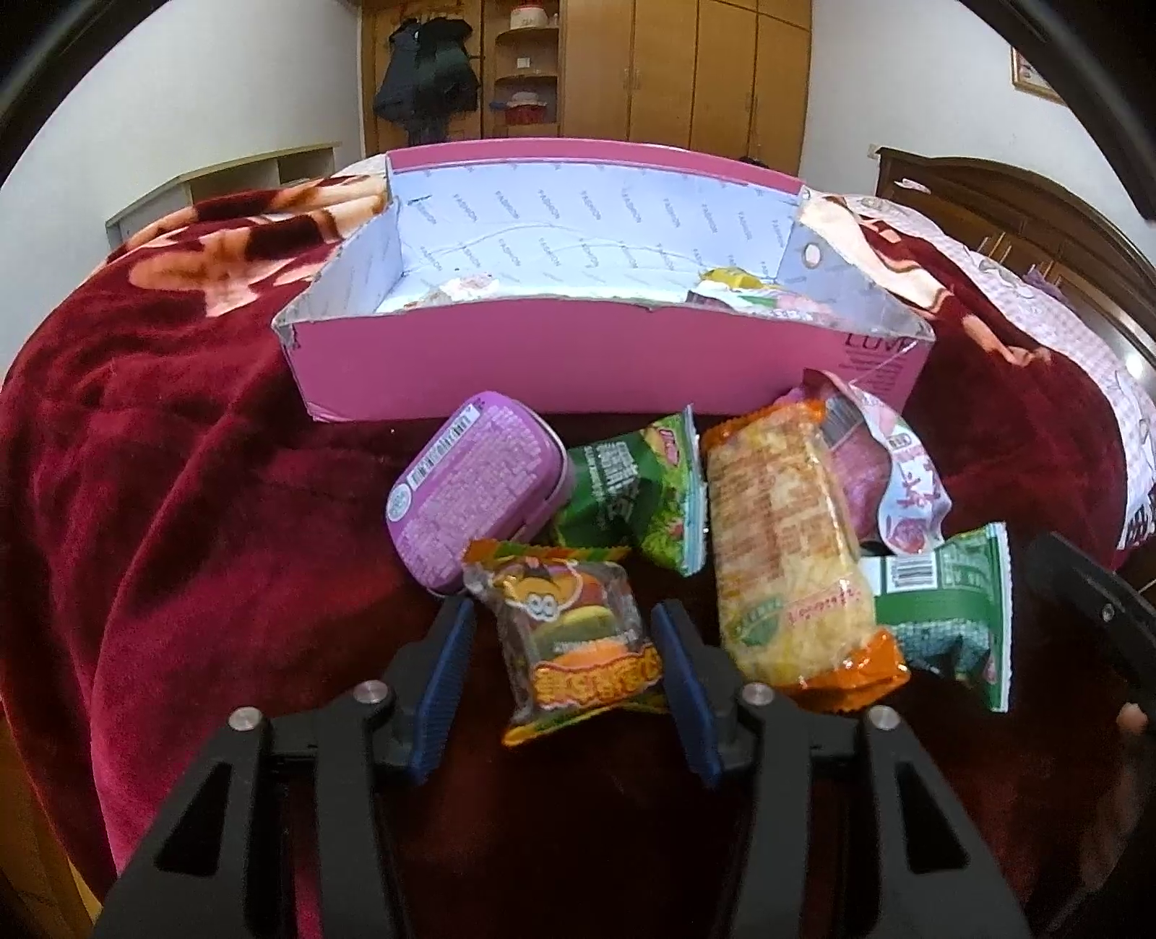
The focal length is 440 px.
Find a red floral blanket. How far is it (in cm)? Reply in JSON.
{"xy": [199, 559], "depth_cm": 11.1}
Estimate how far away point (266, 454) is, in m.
0.143
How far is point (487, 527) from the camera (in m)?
0.114
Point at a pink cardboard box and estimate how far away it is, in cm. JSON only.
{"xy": [587, 239], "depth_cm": 26.0}
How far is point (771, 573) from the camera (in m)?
0.103
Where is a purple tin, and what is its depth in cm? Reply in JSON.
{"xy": [495, 474], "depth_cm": 12.0}
